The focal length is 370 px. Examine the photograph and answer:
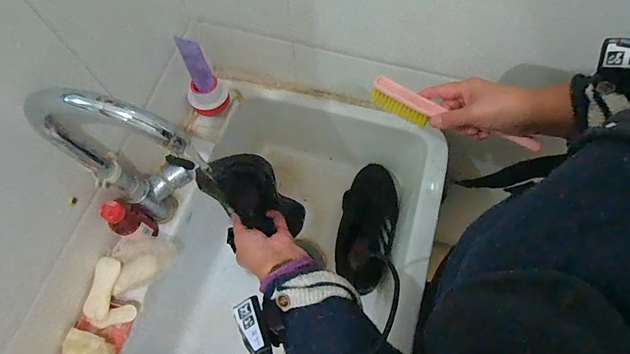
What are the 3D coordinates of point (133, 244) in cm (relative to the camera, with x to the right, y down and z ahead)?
(-27.3, 10.2, 56.1)

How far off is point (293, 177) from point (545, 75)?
494mm

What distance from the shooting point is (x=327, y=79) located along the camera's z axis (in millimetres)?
666

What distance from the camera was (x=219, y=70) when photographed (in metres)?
0.747

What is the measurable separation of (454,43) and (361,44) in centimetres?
13.6

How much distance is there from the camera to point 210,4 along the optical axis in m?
0.573

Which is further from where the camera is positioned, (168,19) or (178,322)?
(178,322)

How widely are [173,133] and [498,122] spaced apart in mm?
363

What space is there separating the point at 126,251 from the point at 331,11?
0.467 metres

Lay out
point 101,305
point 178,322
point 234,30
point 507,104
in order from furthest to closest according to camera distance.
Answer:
point 178,322
point 234,30
point 101,305
point 507,104

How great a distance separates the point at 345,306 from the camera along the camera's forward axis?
40.5 cm

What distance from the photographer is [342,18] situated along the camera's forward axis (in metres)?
0.546

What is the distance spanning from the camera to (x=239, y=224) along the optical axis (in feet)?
1.676

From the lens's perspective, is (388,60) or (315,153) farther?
(315,153)

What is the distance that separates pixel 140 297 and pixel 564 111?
24.07 inches

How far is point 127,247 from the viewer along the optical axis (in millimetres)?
558

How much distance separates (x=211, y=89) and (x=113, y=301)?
37.2cm

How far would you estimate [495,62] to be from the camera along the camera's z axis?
0.532 metres

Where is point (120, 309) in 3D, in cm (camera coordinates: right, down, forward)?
(-28.4, 19.3, 54.3)

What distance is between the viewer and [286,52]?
0.631 m

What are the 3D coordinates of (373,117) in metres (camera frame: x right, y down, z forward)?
(0.107, -0.109, 0.682)

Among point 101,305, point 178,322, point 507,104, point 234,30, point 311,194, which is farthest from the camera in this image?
point 311,194
